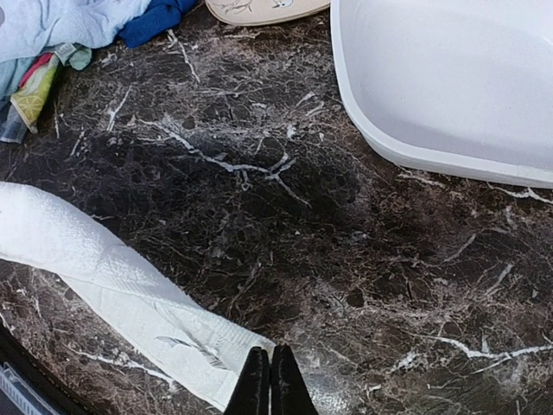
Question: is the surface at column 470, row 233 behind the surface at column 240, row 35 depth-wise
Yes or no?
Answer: no

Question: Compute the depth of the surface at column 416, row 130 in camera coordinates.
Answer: 26.1 cm

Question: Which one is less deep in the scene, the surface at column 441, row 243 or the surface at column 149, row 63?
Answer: the surface at column 441, row 243

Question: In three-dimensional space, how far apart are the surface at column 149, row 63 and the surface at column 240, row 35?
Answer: 13.1 cm

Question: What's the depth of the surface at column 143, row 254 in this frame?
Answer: 29.1 cm

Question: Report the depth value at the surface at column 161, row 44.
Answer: 35.2 cm

